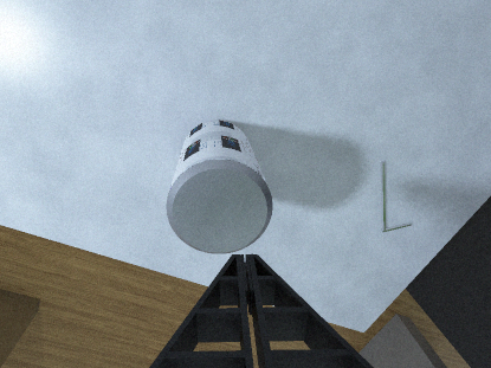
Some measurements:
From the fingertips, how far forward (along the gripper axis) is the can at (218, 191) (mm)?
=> 53 mm more.
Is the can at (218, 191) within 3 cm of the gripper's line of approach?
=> yes
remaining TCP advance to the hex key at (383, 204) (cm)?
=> The hex key at (383, 204): 18 cm.
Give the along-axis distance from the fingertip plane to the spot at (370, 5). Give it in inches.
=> 7 in more.
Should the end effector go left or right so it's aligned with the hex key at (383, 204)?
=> For the hex key at (383, 204), it's right.
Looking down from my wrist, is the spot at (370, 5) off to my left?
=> no
